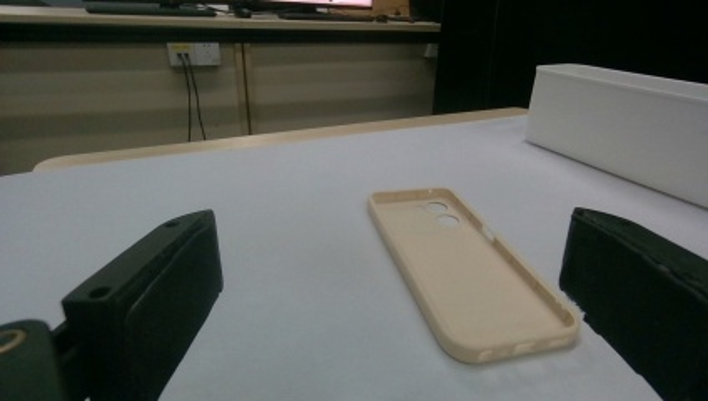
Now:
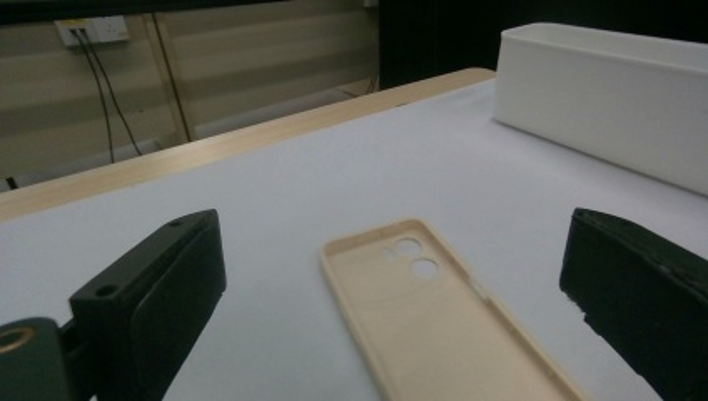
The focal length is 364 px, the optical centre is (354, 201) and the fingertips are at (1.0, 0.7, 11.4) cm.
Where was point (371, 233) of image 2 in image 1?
[409, 193]
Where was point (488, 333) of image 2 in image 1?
[491, 260]
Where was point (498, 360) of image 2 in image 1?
[496, 275]
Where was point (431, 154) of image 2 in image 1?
[467, 156]
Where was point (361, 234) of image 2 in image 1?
[401, 192]
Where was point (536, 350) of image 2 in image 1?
[527, 270]
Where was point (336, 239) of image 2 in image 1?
[382, 191]
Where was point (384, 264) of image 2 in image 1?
[417, 214]
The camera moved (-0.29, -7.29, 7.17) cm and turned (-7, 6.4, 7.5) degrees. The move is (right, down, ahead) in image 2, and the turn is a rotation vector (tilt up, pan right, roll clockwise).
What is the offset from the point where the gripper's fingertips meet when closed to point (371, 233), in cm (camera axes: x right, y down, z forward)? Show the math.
Match in image 1: (409, 193)
Lens distortion: small
With the camera's turn undone = (409, 193) rotated by (7, -6.4, -7.5) degrees = (364, 144)
Disparity in y = 144 − 233 = -89 px
Pixels from centre = 144 − 201 = -57 px
Depth = (focal length × move down − pixels from centre × move ahead) / disparity = (364 × (-7.29) − (-57) × 7.17) / (-89) = (-2653.56 − (-408.69)) / (-89) = -2244.87 / (-89) = 25.2 cm
Right of the camera = (x − centre x) × depth / focal length = (371 − 354) × 25.2 / 364 = 1.2 cm
Down from the camera = (y − centre y) × depth / focal length = (233 − 201) × 25.2 / 364 = 2.2 cm
Offset = (right, down, depth) − fingertips = (1.2, 2.2, 25.2) − (1.0, 0.7, 11.4) = (0.2, 1.5, 13.8) cm
Would the fingertips close on that exact spot? no
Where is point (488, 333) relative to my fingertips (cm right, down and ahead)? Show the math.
Match in image 1: (491, 260)
Lens distortion: small
With the camera's turn undone = (491, 260) rotated by (7, -6.4, -7.5) degrees = (449, 199)
Disparity in y = 199 − 333 = -134 px
Pixels from centre = 199 − 201 = -2 px
Depth = (focal length × move down − pixels from centre × move ahead) / disparity = (364 × (-7.29) − (-2) × 7.17) / (-134) = (-2653.56 − (-14.34)) / (-134) = -2639.22 / (-134) = 19.7 cm
Right of the camera = (x − centre x) × depth / focal length = (488 − 354) × 19.7 / 364 = 7.3 cm
Down from the camera = (y − centre y) × depth / focal length = (333 − 201) × 19.7 / 364 = 7.1 cm
Offset = (right, down, depth) − fingertips = (7.3, 7.1, 19.7) − (1.0, 0.7, 11.4) = (6.3, 6.4, 8.3) cm
Would the fingertips close on that exact spot? no
